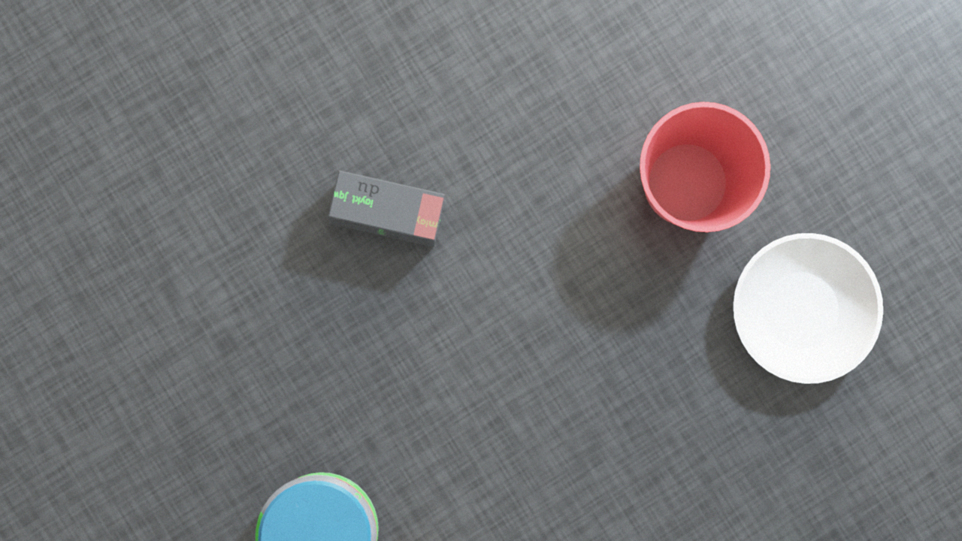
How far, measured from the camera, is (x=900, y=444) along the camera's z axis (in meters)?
1.39

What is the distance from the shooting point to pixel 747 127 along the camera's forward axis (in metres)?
1.32

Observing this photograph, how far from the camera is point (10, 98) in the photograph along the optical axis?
4.561 ft

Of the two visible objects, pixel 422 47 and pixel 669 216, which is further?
pixel 422 47

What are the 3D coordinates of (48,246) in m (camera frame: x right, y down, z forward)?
(-0.296, -0.017, 1.383)

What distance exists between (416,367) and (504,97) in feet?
0.65

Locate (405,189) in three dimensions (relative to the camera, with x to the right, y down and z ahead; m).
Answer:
(-0.050, -0.054, 1.346)

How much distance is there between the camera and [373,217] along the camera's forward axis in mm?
1344

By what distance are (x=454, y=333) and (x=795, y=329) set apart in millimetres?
235

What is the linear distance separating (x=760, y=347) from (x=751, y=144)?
0.472 feet

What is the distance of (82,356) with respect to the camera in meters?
1.38

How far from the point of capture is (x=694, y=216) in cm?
139.7

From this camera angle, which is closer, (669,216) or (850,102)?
(669,216)

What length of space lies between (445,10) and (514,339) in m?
0.23

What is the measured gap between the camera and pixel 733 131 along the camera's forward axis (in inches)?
52.88

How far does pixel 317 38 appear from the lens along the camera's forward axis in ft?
4.60
